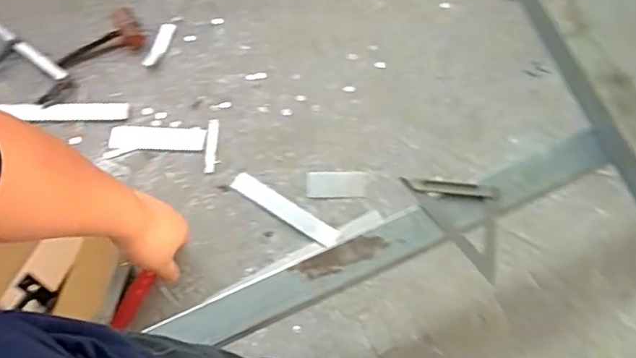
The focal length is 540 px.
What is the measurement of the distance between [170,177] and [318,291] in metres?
0.644

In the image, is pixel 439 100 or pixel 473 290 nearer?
pixel 473 290

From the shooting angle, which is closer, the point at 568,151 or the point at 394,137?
the point at 568,151

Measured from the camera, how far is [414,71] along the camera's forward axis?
1526 millimetres

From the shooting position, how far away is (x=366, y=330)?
1304 mm

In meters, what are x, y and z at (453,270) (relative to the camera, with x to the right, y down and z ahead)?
(0.333, 0.223, 1.306)

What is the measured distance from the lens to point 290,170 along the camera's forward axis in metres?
1.463

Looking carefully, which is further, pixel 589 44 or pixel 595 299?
pixel 595 299

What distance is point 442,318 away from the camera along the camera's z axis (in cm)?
129.9

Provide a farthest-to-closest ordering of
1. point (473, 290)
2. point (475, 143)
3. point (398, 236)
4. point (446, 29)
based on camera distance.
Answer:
point (446, 29) > point (475, 143) > point (473, 290) > point (398, 236)

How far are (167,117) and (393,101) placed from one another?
0.634 m

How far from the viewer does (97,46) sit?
5.115ft

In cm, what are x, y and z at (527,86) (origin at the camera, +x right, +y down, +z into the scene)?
(59.6, -26.4, 150.2)

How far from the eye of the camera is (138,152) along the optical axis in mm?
1484

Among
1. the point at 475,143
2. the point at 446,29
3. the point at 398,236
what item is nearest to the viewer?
the point at 398,236

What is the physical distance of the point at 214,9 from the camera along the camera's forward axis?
64.03 inches

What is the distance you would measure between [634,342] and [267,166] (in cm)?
102.9

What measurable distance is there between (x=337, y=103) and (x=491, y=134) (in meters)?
0.432

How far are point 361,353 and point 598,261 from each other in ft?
2.136

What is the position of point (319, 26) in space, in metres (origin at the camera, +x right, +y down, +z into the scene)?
(0.004, -0.457, 1.596)

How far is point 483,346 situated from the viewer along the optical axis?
1.278 meters

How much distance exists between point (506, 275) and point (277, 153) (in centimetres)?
67.6

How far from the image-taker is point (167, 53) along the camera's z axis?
156.6 centimetres
